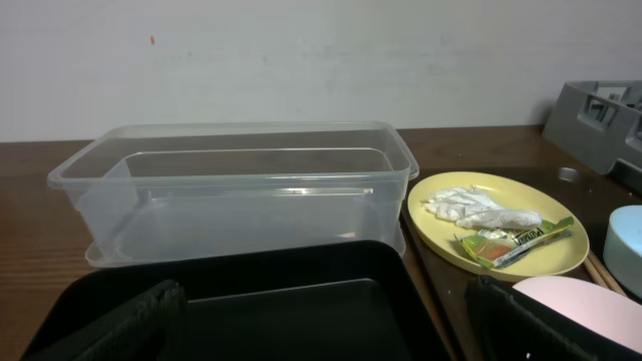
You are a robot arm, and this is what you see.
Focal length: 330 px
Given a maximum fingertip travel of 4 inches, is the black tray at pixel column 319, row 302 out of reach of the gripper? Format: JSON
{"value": true}

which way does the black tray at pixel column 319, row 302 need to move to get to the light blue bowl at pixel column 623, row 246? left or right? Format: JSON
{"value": "right"}

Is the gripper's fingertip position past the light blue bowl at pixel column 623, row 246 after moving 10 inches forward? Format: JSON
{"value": true}

